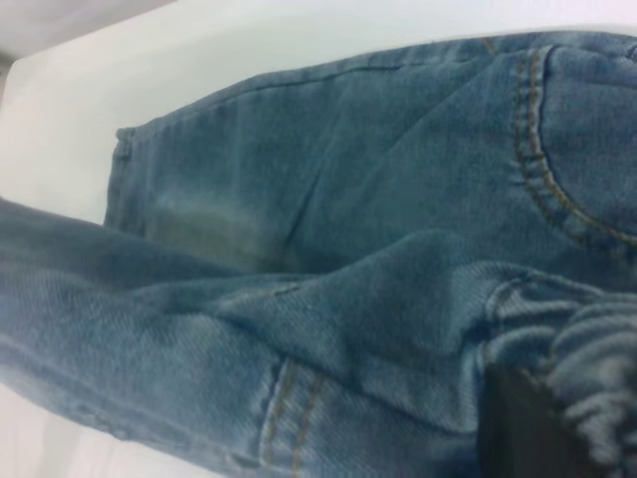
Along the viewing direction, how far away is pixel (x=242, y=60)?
42.4 cm
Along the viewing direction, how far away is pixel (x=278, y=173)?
36.4 cm
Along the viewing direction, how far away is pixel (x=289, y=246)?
35.2 cm
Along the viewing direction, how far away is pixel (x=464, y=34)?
28.9 cm
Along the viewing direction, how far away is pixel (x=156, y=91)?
51.3 cm
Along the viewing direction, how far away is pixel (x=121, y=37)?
58.7 cm
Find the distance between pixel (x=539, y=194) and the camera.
24.9 cm
